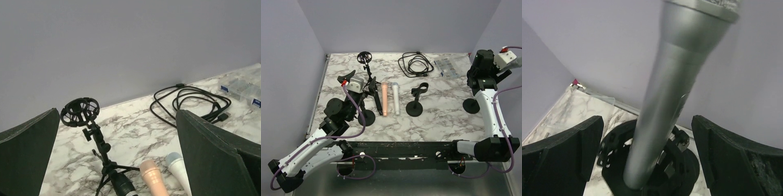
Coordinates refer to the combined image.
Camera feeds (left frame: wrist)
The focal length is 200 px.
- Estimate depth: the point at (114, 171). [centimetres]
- 49.3 centimetres
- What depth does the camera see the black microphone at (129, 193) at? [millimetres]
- 460 millimetres
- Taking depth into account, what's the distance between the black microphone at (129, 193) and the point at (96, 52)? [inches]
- 16.9 inches
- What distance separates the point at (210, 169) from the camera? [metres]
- 0.094 metres
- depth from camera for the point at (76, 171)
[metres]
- 0.573 metres
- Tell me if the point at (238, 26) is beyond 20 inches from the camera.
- yes
